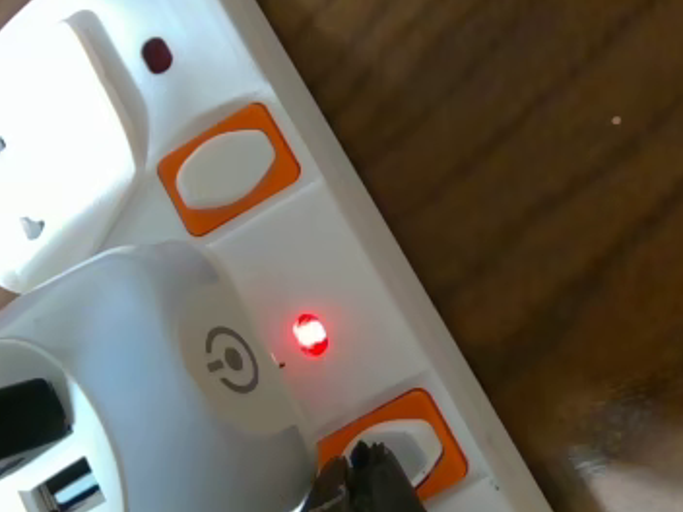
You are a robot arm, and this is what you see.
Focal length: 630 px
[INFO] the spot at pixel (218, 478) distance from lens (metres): 0.08
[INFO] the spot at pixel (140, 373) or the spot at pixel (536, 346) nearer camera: spot at pixel (140, 373)
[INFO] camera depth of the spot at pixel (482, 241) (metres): 0.11
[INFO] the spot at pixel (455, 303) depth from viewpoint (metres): 0.12
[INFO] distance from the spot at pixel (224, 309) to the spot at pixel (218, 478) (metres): 0.02
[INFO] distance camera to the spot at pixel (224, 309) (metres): 0.09
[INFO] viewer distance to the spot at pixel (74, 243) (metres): 0.11
